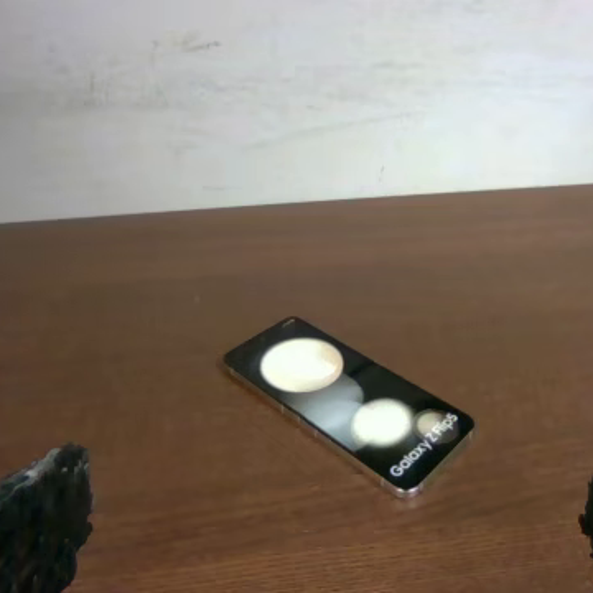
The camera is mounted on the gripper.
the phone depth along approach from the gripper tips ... 0.187 m.
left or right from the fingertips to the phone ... Right.
